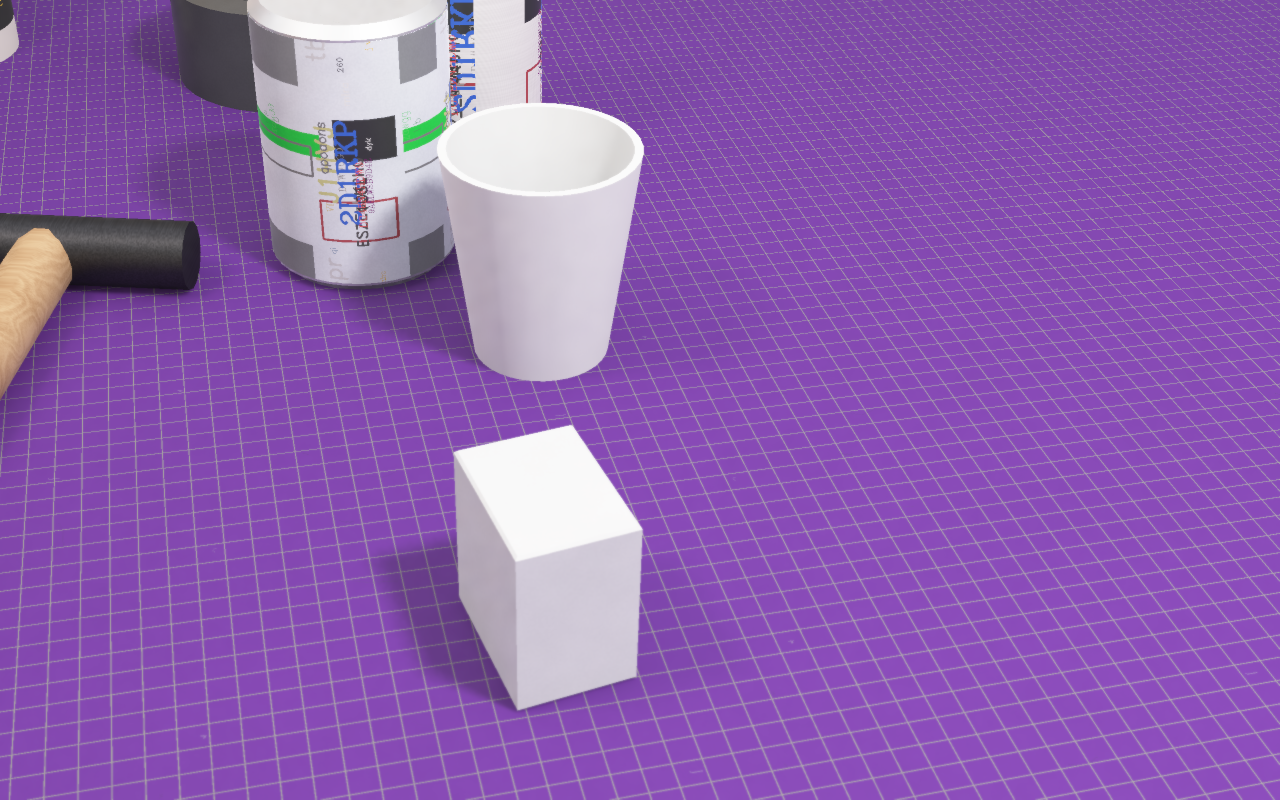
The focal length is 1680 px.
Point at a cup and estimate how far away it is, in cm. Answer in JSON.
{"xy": [540, 240], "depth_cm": 57.3}
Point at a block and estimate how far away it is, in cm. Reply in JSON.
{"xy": [547, 565], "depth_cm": 45.3}
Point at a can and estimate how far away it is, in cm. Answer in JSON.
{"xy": [354, 136], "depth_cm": 62.2}
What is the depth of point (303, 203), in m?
0.643
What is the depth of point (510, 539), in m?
0.453
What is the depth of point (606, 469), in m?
0.574
